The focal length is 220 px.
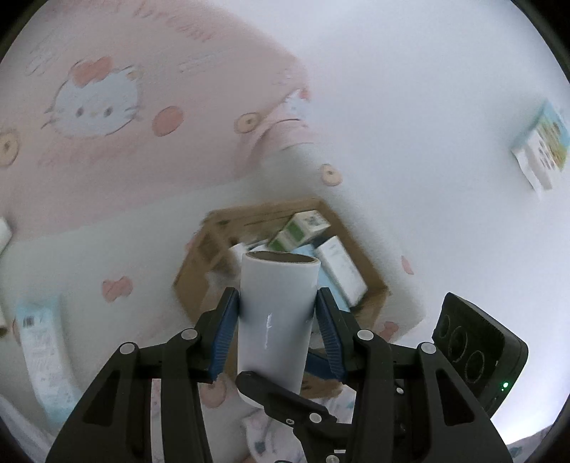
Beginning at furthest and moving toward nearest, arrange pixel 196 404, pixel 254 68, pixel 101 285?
pixel 254 68 → pixel 101 285 → pixel 196 404

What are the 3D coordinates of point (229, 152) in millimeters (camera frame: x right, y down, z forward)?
(-124, -199, 474)

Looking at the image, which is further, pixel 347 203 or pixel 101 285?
pixel 347 203

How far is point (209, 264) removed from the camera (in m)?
0.241

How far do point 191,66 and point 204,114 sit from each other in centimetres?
11.1

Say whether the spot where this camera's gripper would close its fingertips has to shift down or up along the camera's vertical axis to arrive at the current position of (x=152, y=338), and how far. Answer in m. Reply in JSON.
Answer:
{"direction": "down", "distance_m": 0.113}

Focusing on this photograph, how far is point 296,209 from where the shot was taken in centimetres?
39.8

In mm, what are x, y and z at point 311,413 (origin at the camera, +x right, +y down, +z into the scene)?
(15, 94, 89)

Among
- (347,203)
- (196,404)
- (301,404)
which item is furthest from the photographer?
(347,203)

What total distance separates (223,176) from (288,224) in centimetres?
22.8

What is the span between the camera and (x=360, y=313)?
1.185 ft

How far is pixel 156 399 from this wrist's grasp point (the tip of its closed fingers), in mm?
265

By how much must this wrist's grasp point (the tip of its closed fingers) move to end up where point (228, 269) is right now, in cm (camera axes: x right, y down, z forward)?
(-5.7, -0.2, 9.3)

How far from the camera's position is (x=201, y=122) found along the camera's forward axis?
1.225 ft

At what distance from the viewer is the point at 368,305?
0.375m

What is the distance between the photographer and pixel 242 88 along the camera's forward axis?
36.6cm

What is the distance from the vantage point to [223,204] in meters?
0.515

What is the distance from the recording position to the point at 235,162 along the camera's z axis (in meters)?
0.505

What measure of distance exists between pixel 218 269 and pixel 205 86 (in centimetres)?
33.8

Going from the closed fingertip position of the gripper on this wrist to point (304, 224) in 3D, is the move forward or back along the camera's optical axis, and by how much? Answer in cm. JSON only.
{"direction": "forward", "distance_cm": 25.7}

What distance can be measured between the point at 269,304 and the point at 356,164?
1.675ft

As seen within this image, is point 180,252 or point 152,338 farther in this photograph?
point 180,252

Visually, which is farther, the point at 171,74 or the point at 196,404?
the point at 171,74

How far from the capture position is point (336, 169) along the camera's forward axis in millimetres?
495

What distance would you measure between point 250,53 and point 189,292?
1.447 feet

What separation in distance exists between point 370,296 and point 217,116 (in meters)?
0.476

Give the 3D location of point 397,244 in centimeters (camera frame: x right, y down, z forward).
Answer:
(26.0, 1.5, 45.1)
